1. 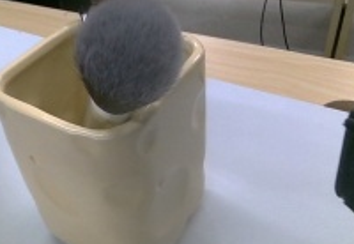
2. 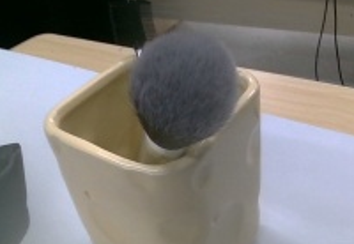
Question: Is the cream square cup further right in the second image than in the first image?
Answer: yes

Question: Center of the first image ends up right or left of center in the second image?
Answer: right

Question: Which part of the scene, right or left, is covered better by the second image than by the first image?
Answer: left

